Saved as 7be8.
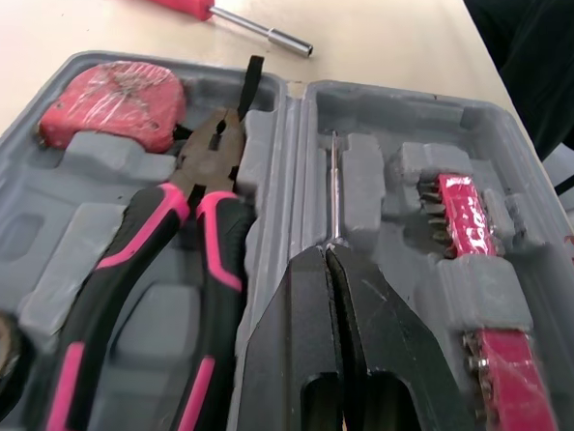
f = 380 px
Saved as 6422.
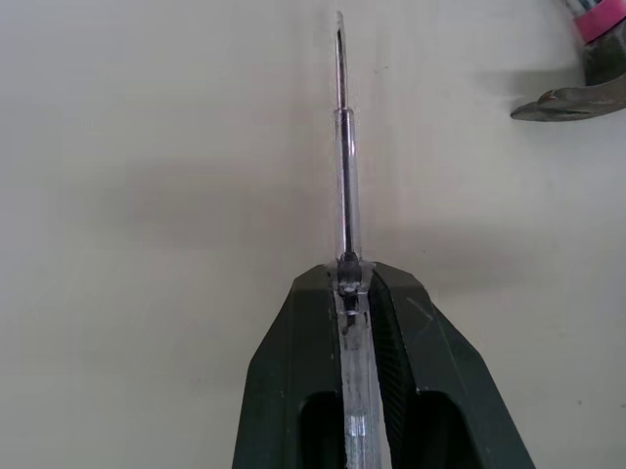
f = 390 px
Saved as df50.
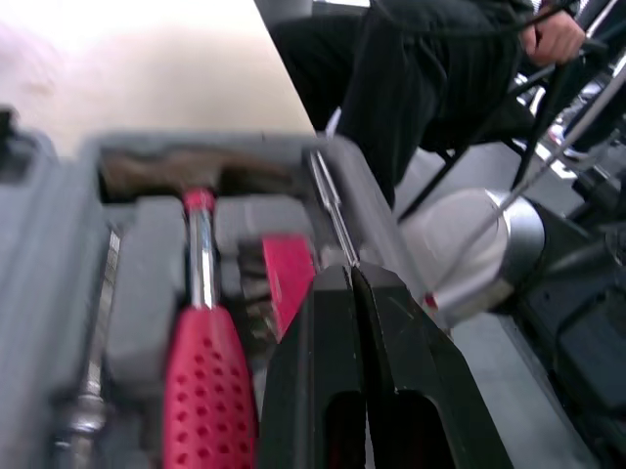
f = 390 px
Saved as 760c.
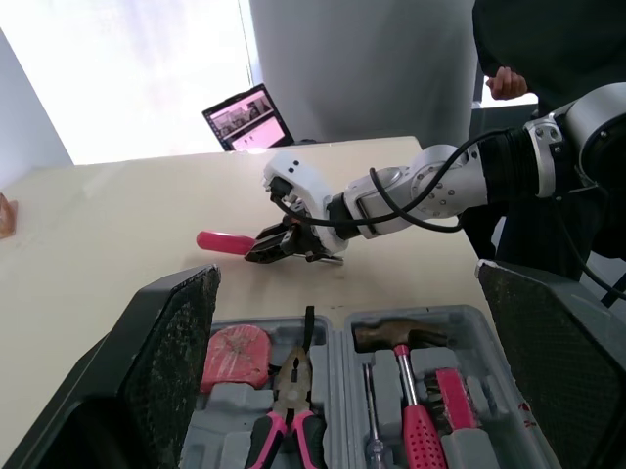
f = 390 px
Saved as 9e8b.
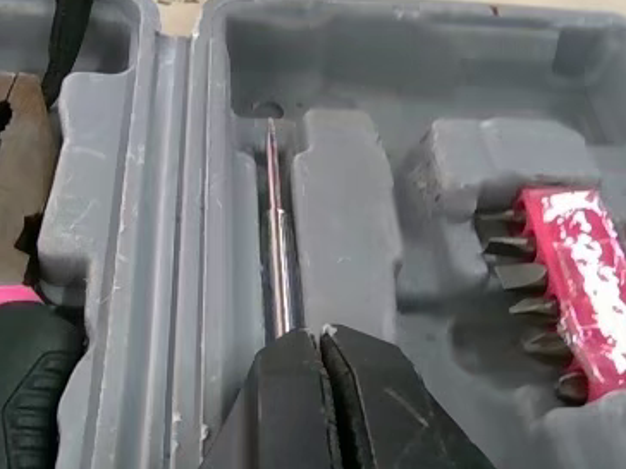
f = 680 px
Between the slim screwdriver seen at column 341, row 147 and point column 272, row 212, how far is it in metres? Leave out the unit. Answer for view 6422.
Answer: 0.027
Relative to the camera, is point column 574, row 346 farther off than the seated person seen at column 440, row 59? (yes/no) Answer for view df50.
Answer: no
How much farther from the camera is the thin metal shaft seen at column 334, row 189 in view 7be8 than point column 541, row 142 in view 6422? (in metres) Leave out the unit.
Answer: 0.051
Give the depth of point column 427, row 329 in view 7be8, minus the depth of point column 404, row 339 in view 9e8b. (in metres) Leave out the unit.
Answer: -0.061
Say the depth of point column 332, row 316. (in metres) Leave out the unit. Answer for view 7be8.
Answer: 0.067
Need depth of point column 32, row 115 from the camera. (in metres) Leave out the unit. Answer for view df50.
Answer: 0.181
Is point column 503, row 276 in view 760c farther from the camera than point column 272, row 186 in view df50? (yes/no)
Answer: no
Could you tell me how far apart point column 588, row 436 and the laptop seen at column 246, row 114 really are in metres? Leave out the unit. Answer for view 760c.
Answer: 1.109
